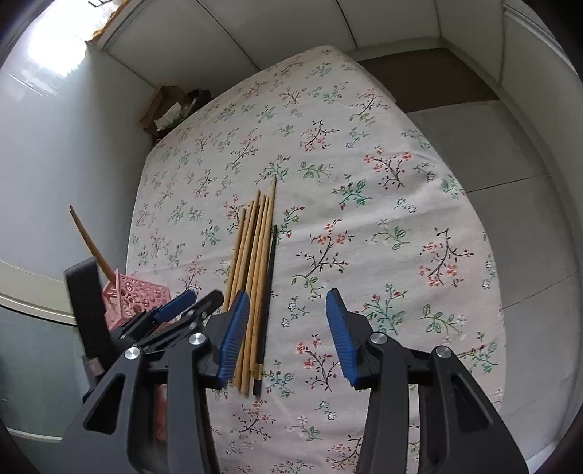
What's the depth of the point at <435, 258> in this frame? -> about 16.8 centimeters
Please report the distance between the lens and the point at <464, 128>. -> about 44.4 centimeters
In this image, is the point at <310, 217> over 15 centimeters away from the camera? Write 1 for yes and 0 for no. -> 1
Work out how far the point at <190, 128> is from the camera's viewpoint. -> about 44.5 centimeters
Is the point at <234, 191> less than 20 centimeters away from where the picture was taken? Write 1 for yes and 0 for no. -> 0
